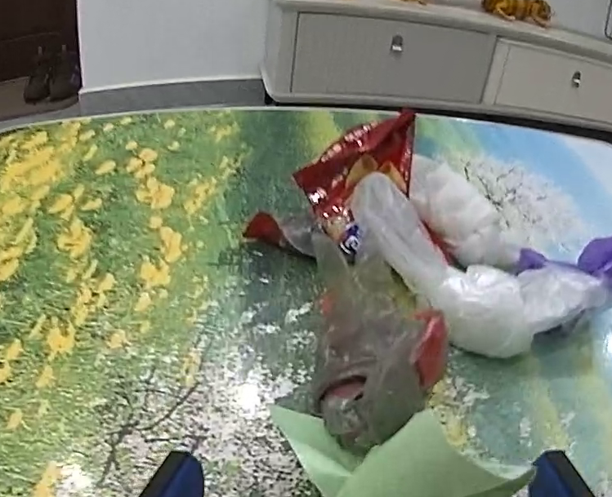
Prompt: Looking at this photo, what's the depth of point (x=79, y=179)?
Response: It's about 29.1 cm away.

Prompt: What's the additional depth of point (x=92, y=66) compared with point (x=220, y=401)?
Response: 130.1 cm farther.

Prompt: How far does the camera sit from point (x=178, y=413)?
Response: It's 16.5 cm away.

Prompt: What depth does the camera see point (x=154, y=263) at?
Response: 22.9 cm or so.

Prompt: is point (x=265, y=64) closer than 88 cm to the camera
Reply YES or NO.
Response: NO

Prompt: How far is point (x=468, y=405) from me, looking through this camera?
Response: Somewhere near 17.3 cm.

